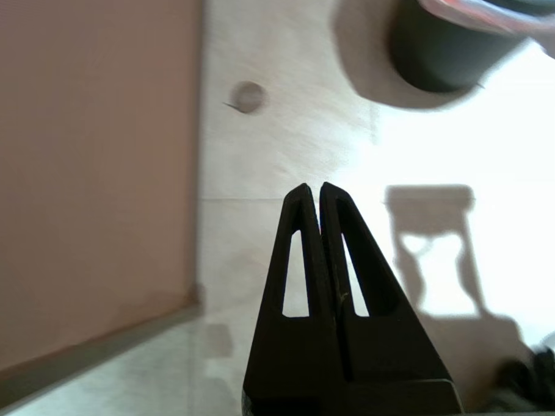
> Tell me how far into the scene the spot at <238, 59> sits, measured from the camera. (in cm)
Around 71.1 centimeters.
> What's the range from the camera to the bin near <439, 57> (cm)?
Around 57.3 centimeters.
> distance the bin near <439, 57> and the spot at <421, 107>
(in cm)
Around 12.6 centimeters.
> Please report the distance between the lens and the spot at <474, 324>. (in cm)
Around 64.9 centimeters.
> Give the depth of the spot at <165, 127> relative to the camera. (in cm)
Around 51.5 centimeters.
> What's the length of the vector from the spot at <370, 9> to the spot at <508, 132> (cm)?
Around 32.2 centimeters.
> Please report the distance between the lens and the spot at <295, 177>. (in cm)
Around 68.8 centimeters.
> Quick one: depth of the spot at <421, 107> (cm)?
Around 69.0 centimeters.
